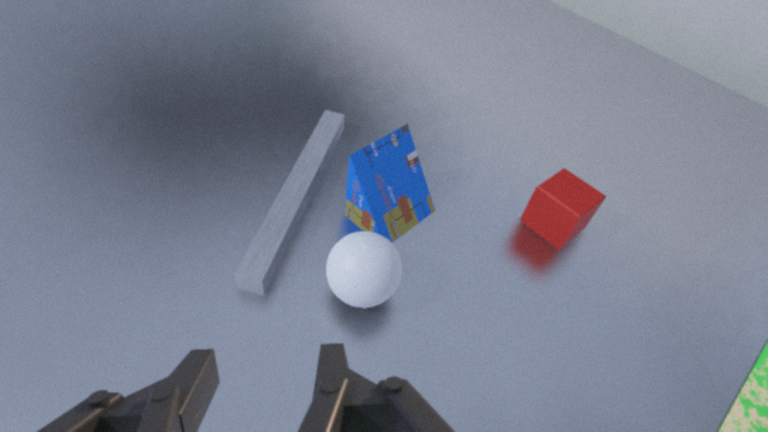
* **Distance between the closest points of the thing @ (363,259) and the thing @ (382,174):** 0.8 inches
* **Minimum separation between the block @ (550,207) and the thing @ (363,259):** 4.4 inches
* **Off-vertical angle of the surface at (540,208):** 0 degrees
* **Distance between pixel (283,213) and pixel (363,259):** 3.0 inches
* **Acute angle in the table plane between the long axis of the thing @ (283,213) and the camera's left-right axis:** 77 degrees
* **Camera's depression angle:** 47 degrees
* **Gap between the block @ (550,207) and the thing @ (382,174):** 2.4 inches
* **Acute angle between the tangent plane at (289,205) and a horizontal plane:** 1 degree
